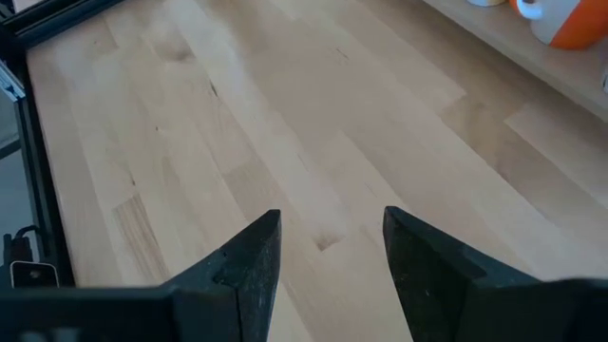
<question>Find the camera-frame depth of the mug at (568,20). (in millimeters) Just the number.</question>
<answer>267</answer>
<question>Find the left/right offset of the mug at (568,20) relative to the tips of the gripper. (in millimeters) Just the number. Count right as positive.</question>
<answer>+220</answer>
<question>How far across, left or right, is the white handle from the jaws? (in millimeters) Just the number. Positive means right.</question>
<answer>+199</answer>
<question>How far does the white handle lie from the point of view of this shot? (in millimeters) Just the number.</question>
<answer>282</answer>
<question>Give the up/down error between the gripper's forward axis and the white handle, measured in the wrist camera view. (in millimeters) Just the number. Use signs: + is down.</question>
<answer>-93</answer>
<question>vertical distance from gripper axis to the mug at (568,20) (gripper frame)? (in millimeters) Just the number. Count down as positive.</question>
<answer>-85</answer>
